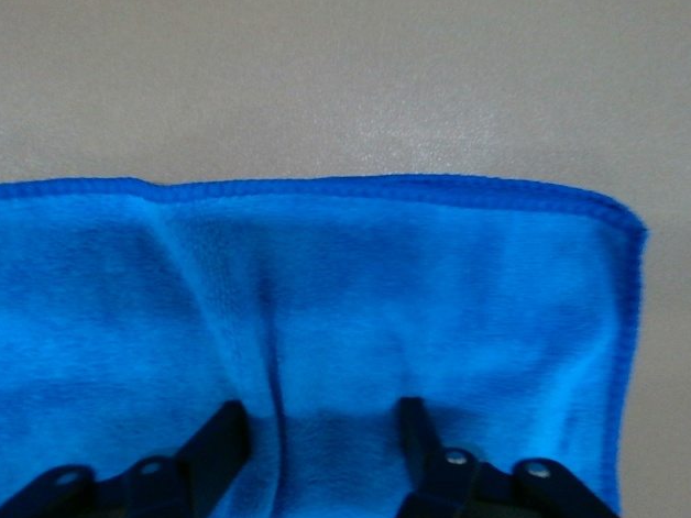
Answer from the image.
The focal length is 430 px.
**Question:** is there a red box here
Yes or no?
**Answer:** no

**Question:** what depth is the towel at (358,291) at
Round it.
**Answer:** 14 centimetres.

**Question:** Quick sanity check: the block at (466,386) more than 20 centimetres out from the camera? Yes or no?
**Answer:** I can't see the block here.

